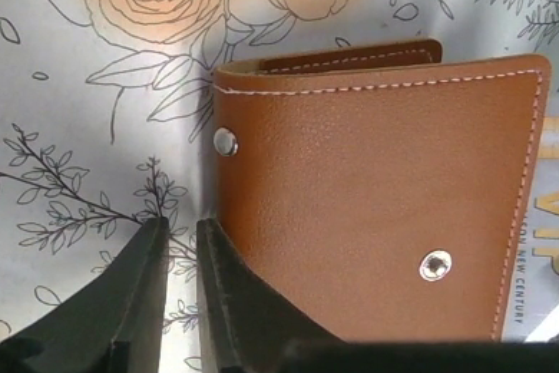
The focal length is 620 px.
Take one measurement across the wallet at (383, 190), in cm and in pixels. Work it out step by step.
True size ≈ 7.6 cm
Edges: (218, 190), (528, 190)
Size in the image = 528 - 218 = 310 px
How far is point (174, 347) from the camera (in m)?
0.167
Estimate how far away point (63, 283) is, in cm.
14.3
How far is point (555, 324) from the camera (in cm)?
16.4
